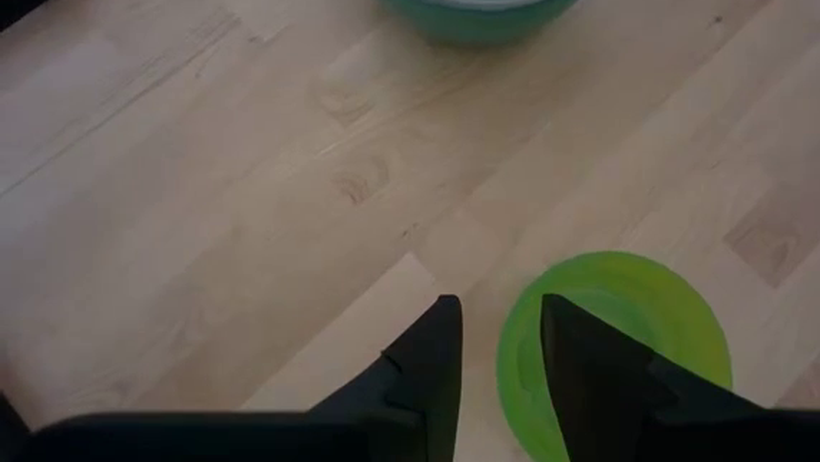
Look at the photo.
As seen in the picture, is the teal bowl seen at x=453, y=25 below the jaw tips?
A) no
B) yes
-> A
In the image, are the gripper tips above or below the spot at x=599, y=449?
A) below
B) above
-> B
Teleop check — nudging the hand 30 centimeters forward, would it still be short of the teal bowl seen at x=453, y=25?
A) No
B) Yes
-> A
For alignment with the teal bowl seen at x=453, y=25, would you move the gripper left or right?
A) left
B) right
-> A
